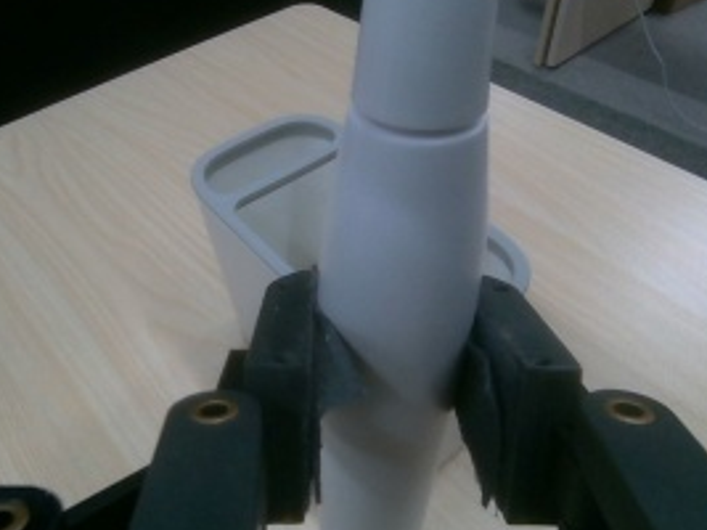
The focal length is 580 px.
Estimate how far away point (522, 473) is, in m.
0.076
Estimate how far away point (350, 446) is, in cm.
10.3
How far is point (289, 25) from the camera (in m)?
0.595
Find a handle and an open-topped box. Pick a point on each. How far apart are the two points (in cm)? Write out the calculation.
Handle: pixel (409, 226), depth ≈ 7.7 cm
Open-topped box: pixel (260, 178), depth ≈ 25.2 cm
Gap across the image ≈ 5.5 cm
Depth gap = 25.2 − 7.7 = 17.5 cm
Distance = √(gap across the image² + depth gap²) = √(5.5² + 17.5²) = 18.3 cm
